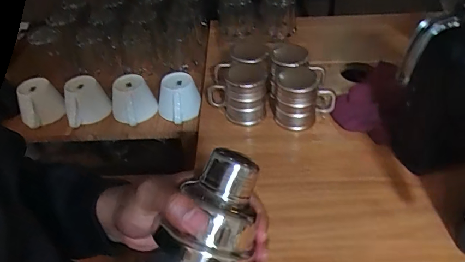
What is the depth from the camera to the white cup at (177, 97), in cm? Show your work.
Opposite edges: (178, 71), (178, 124)
True size across the line of sight ≈ 10.4 cm
Size in the image = 124 - 71 = 53 px
Focal length ≈ 380 px
Depth = focal length · true size / size in the image = 380 · 10.4 / 53 = 74.6 cm
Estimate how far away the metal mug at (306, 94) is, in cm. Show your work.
Opposite edges: (302, 65), (302, 130)
True size across the line of sight ≈ 11.3 cm
Size in the image = 130 - 65 = 65 px
Depth = focal length · true size / size in the image = 380 · 11.3 / 65 = 66.1 cm
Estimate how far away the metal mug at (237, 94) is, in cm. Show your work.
Opposite edges: (237, 62), (237, 124)
True size across the line of sight ≈ 11.1 cm
Size in the image = 124 - 62 = 62 px
Depth = focal length · true size / size in the image = 380 · 11.1 / 62 = 68.0 cm
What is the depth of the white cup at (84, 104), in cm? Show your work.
Opposite edges: (87, 75), (87, 124)
True size across the line of sight ≈ 9.8 cm
Size in the image = 124 - 75 = 49 px
Depth = focal length · true size / size in the image = 380 · 9.8 / 49 = 76.0 cm
